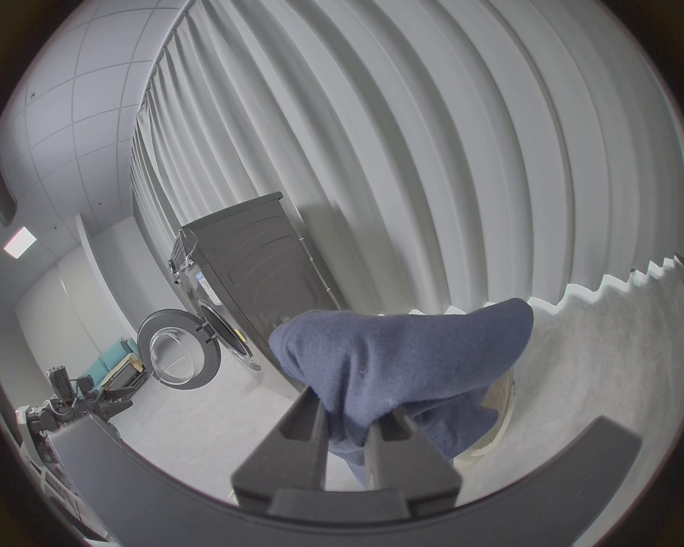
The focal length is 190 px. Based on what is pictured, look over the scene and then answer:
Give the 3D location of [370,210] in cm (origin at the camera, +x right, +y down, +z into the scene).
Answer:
(12.0, -26.9, 77.9)

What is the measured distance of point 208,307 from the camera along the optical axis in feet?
1.923

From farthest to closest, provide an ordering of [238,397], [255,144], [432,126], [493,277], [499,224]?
[238,397], [255,144], [493,277], [499,224], [432,126]

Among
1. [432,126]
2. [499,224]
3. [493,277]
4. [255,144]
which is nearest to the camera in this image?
[432,126]

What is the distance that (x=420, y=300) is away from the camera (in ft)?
2.911

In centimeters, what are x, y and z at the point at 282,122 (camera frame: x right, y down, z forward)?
(-28.5, -70.7, 70.1)

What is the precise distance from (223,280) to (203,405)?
3.959 ft

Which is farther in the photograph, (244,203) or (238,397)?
(238,397)

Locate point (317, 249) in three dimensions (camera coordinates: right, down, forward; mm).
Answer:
(-124, -115, 916)

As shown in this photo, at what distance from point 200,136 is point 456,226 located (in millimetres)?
1615

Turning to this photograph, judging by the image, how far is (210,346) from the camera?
2.555ft

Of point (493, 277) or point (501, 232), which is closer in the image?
point (501, 232)

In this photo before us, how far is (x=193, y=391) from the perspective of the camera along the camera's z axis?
3.621 ft

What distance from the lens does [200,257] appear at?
0.423m

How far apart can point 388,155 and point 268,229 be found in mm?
501

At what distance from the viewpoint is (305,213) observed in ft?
2.798

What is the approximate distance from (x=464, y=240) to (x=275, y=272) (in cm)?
69.9

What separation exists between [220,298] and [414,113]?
0.829 m

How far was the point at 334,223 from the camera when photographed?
2.921ft

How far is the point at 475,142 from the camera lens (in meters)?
0.459

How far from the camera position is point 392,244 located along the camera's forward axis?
2.778ft

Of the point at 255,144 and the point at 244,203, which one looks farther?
the point at 255,144

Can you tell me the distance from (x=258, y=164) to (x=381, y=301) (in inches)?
38.18
